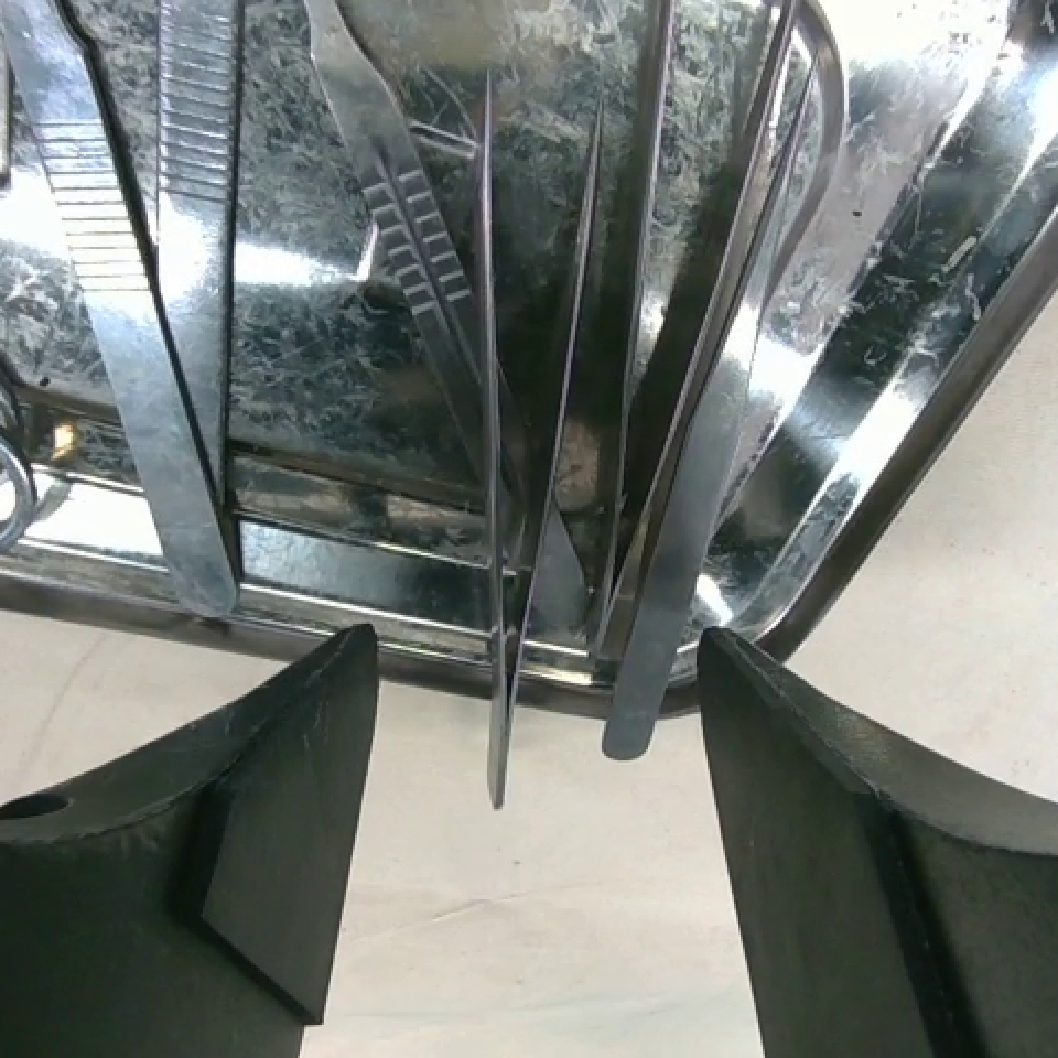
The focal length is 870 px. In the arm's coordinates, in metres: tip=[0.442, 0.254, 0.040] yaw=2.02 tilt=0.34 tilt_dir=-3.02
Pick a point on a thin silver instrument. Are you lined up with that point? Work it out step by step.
Thin silver instrument: at (54, 71)
Going straight down, the gripper lands at: (526, 582)
Offset right in the picture ≈ -0.059 m
Offset up in the picture ≈ 0.088 m
Picture right, in the arm's axes = (cos(yaw), sin(yaw)) = (cos(2.02), sin(2.02)) = (-0.434, 0.901)
Picture up, in the arm's axes = (-sin(yaw), cos(yaw)) = (-0.901, -0.434)
Move = offset right × picture right + offset up × picture up = -0.059 × (-0.434, 0.901) + 0.088 × (-0.901, -0.434) = (-0.054, -0.091) m
New position = tip + move = (0.442, 0.254) + (-0.054, -0.091) = (0.388, 0.163) m
Distance to move = √((-0.054)² + (-0.091)²) = 0.106 m
Lined up (within 0.02 m)? 0.106 ≥ 0.02, so no
